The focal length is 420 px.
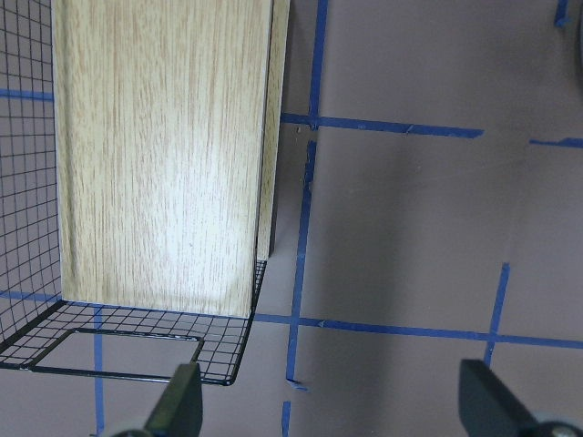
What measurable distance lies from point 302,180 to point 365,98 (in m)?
0.11

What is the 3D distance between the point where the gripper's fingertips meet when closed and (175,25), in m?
0.24

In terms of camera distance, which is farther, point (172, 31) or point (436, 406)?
point (436, 406)

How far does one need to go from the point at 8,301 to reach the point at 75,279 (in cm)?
22.5

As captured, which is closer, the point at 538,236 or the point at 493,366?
the point at 538,236

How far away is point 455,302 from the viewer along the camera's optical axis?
50.2 centimetres

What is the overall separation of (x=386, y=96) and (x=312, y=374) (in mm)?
343

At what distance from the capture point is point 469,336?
511mm

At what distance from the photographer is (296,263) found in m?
0.49

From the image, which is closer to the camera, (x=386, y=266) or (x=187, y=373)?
(x=187, y=373)

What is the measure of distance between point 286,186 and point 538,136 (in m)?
0.28

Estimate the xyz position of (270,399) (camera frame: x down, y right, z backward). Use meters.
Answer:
(0.231, -0.032, -0.534)

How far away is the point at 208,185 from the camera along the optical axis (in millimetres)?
331

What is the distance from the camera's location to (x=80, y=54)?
300mm

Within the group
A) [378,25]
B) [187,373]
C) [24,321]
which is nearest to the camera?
[187,373]

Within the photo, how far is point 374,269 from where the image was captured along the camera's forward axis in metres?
0.49

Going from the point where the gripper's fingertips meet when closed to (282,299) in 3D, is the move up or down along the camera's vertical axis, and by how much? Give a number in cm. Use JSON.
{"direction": "down", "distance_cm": 3.9}

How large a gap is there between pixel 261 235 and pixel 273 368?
0.585 ft

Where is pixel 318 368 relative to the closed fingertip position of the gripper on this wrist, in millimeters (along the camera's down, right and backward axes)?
(129, 17, -363)

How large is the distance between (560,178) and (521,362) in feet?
0.75

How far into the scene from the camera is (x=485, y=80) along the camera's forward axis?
0.45 metres

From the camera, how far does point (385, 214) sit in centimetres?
47.9

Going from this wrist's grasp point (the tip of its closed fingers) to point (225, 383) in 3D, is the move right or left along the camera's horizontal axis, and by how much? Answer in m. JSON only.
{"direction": "left", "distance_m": 0.063}

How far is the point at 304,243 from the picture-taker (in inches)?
19.22

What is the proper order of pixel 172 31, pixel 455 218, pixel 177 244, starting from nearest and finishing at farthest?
pixel 172 31, pixel 177 244, pixel 455 218

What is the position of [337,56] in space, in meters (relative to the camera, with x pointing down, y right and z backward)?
(-0.169, 0.044, -0.442)

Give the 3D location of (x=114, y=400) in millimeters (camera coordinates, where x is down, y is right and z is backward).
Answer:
(234, -232, -538)
